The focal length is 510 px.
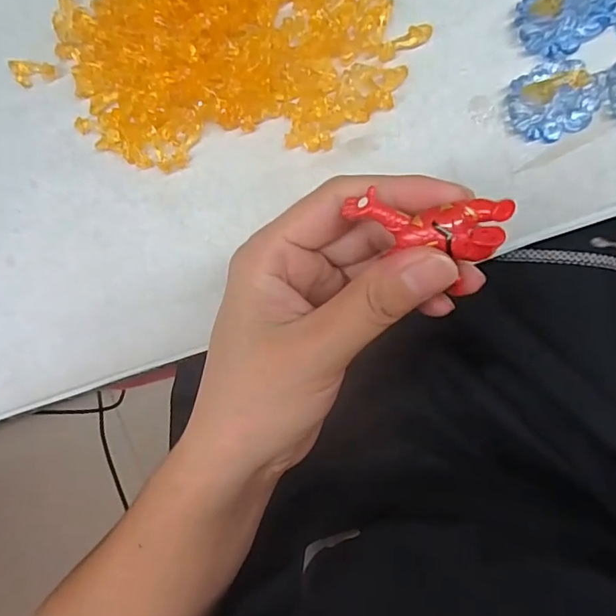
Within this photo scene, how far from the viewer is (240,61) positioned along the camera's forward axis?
217 millimetres

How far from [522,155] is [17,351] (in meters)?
0.251

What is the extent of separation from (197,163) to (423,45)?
110mm

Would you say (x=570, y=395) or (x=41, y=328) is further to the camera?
(x=570, y=395)

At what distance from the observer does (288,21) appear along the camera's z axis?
0.219 metres

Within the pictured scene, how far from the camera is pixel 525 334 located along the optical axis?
335 mm

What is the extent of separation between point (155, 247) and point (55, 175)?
2.35 inches

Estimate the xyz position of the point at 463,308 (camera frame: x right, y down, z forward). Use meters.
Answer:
(0.100, 0.000, 0.338)

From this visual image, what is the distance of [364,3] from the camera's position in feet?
0.710

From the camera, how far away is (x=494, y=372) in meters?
0.335

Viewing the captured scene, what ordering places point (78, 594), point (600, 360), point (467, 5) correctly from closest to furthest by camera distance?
point (467, 5) → point (78, 594) → point (600, 360)

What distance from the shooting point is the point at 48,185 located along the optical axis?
0.239 metres

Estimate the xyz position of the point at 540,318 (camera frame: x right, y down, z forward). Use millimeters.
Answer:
(148, 6, 334)

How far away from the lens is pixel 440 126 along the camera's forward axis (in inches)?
8.67

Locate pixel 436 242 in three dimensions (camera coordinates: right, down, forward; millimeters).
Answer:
(38, -20, 156)

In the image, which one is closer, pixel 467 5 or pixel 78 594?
pixel 467 5

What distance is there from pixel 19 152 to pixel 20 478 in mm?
1238

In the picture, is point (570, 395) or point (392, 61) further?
point (570, 395)

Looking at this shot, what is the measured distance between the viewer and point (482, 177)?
221 millimetres

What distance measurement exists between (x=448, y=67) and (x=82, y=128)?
165mm

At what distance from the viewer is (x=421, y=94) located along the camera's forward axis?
220 mm

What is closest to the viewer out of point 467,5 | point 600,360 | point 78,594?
point 467,5

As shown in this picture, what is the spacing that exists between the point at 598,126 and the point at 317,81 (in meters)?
0.118
